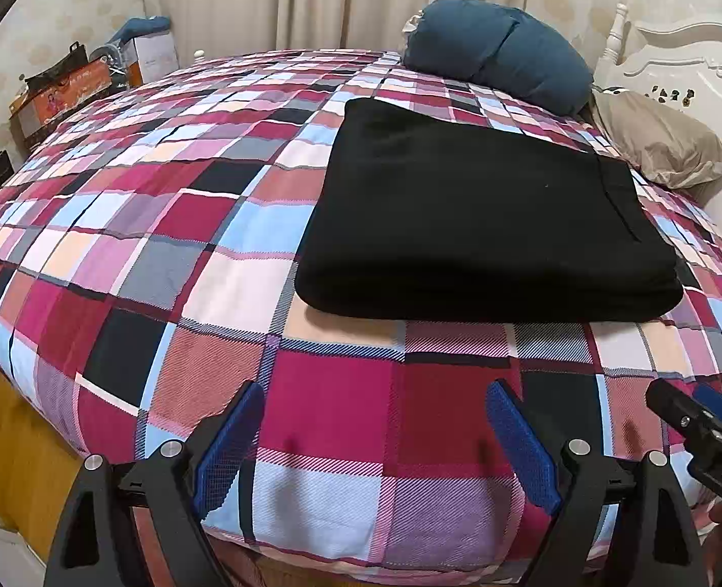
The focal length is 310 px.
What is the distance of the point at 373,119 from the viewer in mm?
258

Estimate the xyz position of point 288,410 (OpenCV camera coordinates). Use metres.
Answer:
(-0.036, 0.057, 0.144)

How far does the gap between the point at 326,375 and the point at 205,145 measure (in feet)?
1.047

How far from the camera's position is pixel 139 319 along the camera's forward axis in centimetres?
16.3

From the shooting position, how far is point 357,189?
0.596 feet

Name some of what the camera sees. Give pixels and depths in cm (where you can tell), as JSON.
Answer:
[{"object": "checked bedspread", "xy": [169, 243], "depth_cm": 20.3}, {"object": "white headboard", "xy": [703, 76]}, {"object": "black pants", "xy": [480, 213], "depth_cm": 16.9}, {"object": "blue pillow", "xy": [500, 53], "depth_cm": 55.7}, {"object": "beige pillow", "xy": [663, 142]}]

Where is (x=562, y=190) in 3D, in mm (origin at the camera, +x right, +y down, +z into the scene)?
(161, -85, 203)

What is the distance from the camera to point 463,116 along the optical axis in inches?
17.53

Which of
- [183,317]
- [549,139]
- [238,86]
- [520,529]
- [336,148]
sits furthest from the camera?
[238,86]

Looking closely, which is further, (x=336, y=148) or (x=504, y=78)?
(x=504, y=78)

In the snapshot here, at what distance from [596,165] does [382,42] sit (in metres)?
1.447

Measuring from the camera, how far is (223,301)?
0.176m

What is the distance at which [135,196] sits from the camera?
9.58 inches

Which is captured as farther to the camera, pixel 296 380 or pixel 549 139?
pixel 549 139

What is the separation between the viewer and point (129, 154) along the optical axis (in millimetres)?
315

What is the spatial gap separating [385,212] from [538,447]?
0.442ft

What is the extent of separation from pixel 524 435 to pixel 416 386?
81 mm

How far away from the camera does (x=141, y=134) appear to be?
0.364 meters
